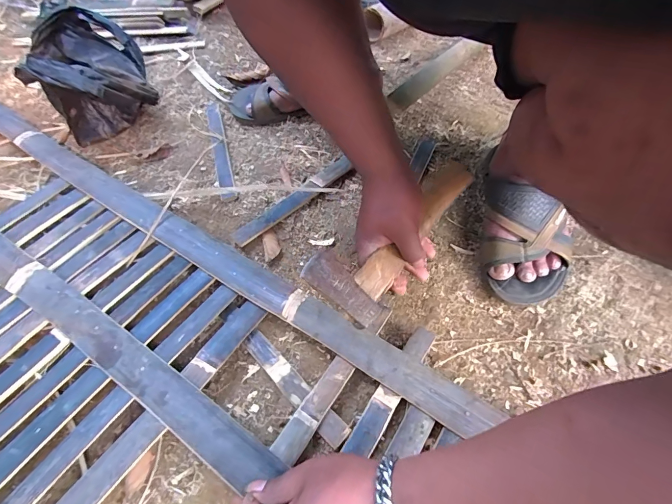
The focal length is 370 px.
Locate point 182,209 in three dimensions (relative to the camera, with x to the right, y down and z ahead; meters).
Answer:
(-0.233, -0.063, 0.559)

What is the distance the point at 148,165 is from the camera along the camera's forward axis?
0.606 meters

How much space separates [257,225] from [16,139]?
1.443 feet

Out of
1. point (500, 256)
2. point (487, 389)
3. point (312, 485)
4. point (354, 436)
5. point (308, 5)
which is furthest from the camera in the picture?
point (500, 256)

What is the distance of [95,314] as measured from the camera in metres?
0.413

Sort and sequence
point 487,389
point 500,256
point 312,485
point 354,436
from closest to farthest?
point 312,485, point 354,436, point 487,389, point 500,256

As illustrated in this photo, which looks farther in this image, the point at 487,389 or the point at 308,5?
the point at 487,389

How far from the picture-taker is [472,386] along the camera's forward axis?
1.350ft

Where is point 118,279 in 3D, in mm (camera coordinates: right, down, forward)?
(-273, 36, 455)

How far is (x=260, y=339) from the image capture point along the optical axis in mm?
424

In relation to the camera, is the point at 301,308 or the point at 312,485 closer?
the point at 312,485

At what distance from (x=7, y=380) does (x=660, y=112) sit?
22.39 inches

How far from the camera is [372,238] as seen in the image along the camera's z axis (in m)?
0.408

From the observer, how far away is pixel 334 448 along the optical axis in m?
0.357

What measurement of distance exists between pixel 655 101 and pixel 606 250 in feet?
1.336

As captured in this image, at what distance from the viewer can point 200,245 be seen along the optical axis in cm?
47.4

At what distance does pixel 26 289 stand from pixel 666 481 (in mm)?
581

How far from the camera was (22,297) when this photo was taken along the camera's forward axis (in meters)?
0.425

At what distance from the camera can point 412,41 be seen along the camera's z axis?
2.654 ft

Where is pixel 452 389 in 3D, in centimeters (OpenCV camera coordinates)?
(12.0, 14.2, 37.8)

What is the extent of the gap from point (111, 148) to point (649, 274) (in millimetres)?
829

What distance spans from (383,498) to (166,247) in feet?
1.276
